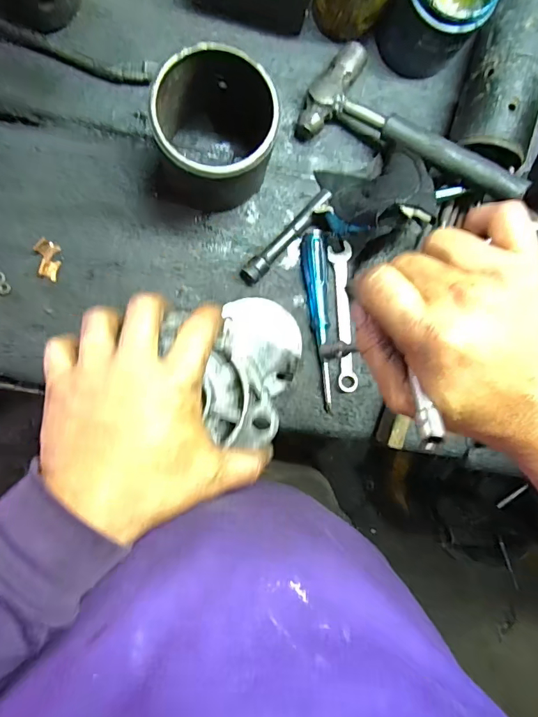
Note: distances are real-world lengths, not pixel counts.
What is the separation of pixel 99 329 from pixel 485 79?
18.09 inches

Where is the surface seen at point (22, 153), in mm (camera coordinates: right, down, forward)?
(-262, -218, 469)

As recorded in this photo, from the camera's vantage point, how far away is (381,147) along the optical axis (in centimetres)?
50.5

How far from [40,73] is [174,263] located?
0.240 meters

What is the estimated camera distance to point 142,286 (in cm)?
49.6

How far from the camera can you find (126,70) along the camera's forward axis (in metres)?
0.470

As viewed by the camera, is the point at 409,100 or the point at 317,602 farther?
the point at 409,100

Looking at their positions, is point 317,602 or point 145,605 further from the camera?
point 317,602

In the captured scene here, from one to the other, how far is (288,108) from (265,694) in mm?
520

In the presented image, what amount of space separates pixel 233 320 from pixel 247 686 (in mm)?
231

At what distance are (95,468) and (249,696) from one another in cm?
12.7

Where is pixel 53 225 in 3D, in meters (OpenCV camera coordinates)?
(-0.235, -0.145, 0.484)

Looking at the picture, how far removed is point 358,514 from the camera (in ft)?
4.454

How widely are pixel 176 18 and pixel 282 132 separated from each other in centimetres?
16.5

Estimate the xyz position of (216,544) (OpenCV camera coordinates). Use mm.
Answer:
(-30, 106, 260)

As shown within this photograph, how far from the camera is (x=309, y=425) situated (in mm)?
518

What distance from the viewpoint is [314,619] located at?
23.4 cm

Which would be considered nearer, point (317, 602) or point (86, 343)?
point (317, 602)

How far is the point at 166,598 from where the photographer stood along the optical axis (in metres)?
0.222

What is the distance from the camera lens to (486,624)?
4.739 feet

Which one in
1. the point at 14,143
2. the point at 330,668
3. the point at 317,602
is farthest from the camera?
the point at 14,143

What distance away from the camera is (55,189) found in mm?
481

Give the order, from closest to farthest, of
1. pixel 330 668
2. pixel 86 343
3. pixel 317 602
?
pixel 330 668 → pixel 317 602 → pixel 86 343
